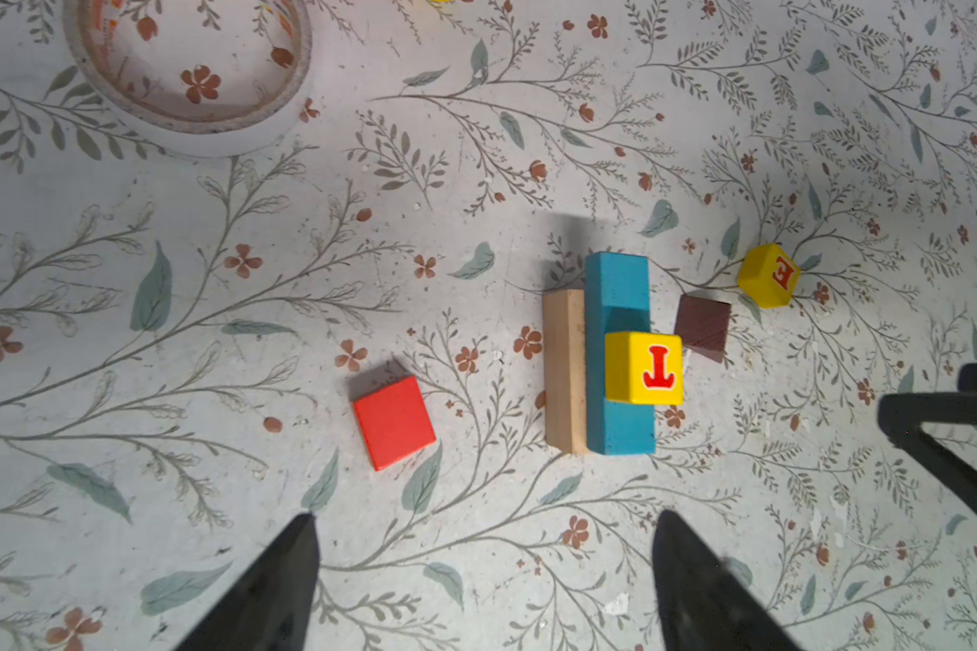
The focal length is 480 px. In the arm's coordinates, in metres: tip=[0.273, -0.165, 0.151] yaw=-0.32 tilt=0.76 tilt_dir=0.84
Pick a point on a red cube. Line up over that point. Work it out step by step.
Red cube: pixel (392, 411)
Spot straight below the gripper: (377, 456)
Error right in the picture ≈ 0.006 m
Error up in the picture ≈ 0.018 m
Picture right, in the arm's axes = (cos(yaw), sin(yaw)) = (cos(-0.32), sin(-0.32)) = (0.949, -0.315)
Picture up, in the arm's axes = (-sin(yaw), cos(yaw)) = (0.315, 0.949)
Move = error right × picture right + error up × picture up = 0.006 × (0.949, -0.315) + 0.018 × (0.315, 0.949) = (0.011, 0.015) m
Target = tip + move = (0.273, -0.165) + (0.011, 0.015) = (0.284, -0.150) m
Length of the move = √(0.011² + 0.015²) = 0.019 m
Lined up to begin with (within 0.02 m)? 0.019 < 0.02, so yes
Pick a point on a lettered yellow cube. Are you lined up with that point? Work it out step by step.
Lettered yellow cube: pixel (646, 367)
Spot straight below the gripper: (377, 456)
Error right in the picture ≈ 0.107 m
Error up in the picture ≈ 0.034 m
Picture right, in the arm's axes = (cos(yaw), sin(yaw)) = (cos(-0.32), sin(-0.32)) = (0.949, -0.315)
Picture up, in the arm's axes = (-sin(yaw), cos(yaw)) = (0.315, 0.949)
Move = error right × picture right + error up × picture up = 0.107 × (0.949, -0.315) + 0.034 × (0.315, 0.949) = (0.112, -0.001) m
Target = tip + move = (0.273, -0.165) + (0.112, -0.001) = (0.385, -0.166) m
Length of the move = √(0.112² + (-0.001)²) = 0.112 m
Lined up (within 0.02 m)? 0.112 ≥ 0.02, so no
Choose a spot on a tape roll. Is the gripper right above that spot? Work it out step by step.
Tape roll: pixel (186, 21)
Spot straight below the gripper: (377, 456)
Error right in the picture ≈ -0.094 m
Error up in the picture ≈ 0.184 m
Picture right, in the arm's axes = (cos(yaw), sin(yaw)) = (cos(-0.32), sin(-0.32)) = (0.949, -0.315)
Picture up, in the arm's axes = (-sin(yaw), cos(yaw)) = (0.315, 0.949)
Move = error right × picture right + error up × picture up = -0.094 × (0.949, -0.315) + 0.184 × (0.315, 0.949) = (-0.031, 0.204) m
Target = tip + move = (0.273, -0.165) + (-0.031, 0.204) = (0.242, 0.039) m
Length of the move = √((-0.031)² + 0.204²) = 0.206 m
Lined up (within 0.02 m)? 0.206 ≥ 0.02, so no
